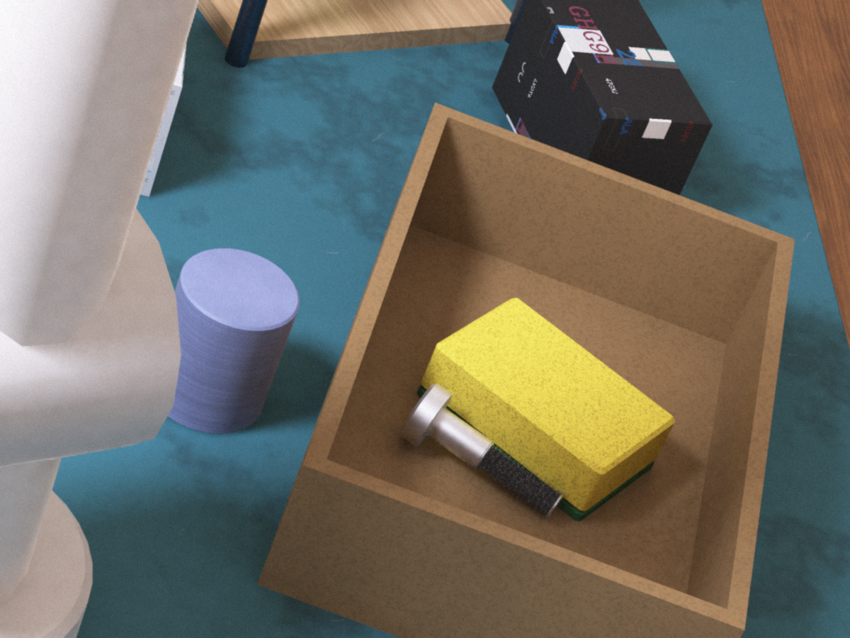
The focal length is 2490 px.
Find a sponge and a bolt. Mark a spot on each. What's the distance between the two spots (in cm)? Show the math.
Sponge: at (549, 405), depth: about 118.8 cm
Bolt: at (474, 448), depth: about 117.4 cm
Offset in the image plane: about 4.1 cm
Depth offset = 118.8 - 117.4 = 1.4 cm
Total distance = sqrt(offset in the image plane^2 + depth offset^2) = sqrt(4.1^2 + 1.4^2) = 4.3 cm
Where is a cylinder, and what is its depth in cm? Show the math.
Position in the image: (229, 337)
Edge pixels: (193, 429), (252, 253)
Span in pixels = sqrt((252 - 193)^2 + (429 - 253)^2) = 186 px
Actual span: about 8.6 cm
Distance from the camera = focal length * actual span / span in pixels = 2490 * 8.6 / 186 = 115.1 cm
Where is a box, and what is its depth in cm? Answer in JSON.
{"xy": [602, 89], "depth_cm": 134.6}
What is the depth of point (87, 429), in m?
0.923
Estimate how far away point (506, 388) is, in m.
1.188
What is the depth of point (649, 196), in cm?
128.4
